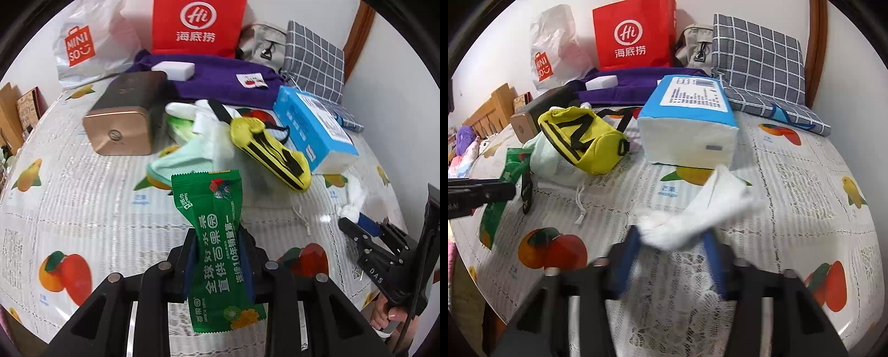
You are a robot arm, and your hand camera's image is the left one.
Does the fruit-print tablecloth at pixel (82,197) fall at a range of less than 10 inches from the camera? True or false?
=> True
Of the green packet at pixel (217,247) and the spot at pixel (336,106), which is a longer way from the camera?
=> The spot at pixel (336,106)
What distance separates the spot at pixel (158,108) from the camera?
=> 7.2 inches
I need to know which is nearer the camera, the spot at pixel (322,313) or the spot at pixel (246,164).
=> The spot at pixel (322,313)
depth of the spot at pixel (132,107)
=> 5.4 inches
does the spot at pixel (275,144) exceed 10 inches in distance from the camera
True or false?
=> False
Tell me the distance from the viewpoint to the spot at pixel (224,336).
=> 4.1 inches
